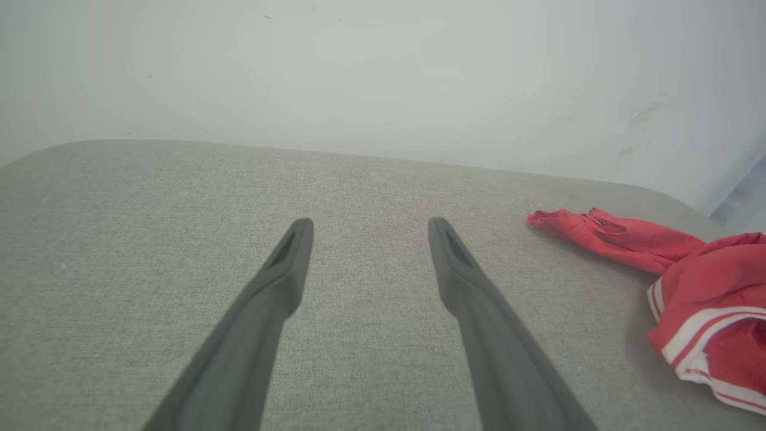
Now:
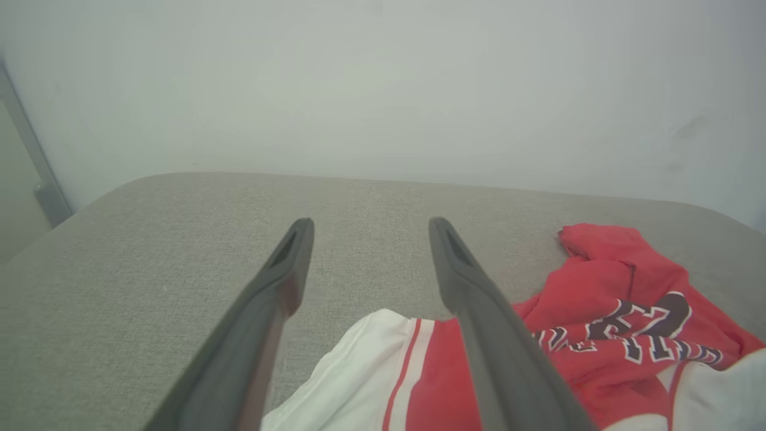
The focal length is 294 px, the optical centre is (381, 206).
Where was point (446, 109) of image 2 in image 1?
[409, 81]
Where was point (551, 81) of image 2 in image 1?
[515, 58]
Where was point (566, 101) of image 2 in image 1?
[529, 80]
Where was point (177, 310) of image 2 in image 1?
[75, 290]
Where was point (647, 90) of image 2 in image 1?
[607, 73]
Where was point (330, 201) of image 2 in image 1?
[276, 172]
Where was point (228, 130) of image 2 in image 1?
[166, 94]
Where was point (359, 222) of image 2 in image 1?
[307, 194]
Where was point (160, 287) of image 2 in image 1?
[58, 264]
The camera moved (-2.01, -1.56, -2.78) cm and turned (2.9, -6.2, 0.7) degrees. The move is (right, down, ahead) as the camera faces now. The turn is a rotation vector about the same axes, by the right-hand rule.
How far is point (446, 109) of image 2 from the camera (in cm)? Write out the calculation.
Same point in image 1: (409, 81)
Lens distortion: small
Without the rotation = (409, 81) rotated by (-2.9, 6.2, -0.7) degrees = (439, 96)
Disparity in y = 96 - 109 = -13 px
Pixels from centre = 96 - 206 = -110 px
Depth = (focal length * move down - pixels from centre * move ahead) / disparity = (294 * (-1.56) - (-110) * (-2.78)) / (-13) = (-458.64 - 305.8) / (-13) = -764.44 / (-13) = 58.8 cm
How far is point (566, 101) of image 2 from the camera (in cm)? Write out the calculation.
Same point in image 1: (529, 80)
Lens distortion: small
Without the rotation = (529, 80) rotated by (-2.9, 6.2, -0.7) degrees = (566, 88)
Disparity in y = 88 - 101 = -13 px
Pixels from centre = 88 - 206 = -118 px
Depth = (focal length * move down - pixels from centre * move ahead) / disparity = (294 * (-1.56) - (-118) * (-2.78)) / (-13) = (-458.64 - 328.04) / (-13) = -786.68 / (-13) = 60.5 cm
